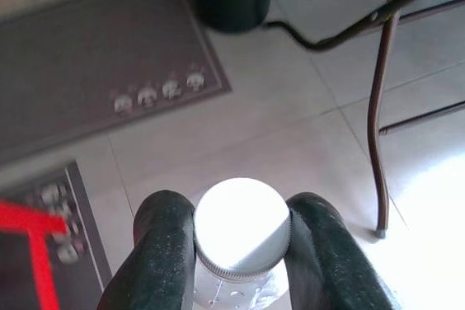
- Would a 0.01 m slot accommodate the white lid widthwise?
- No
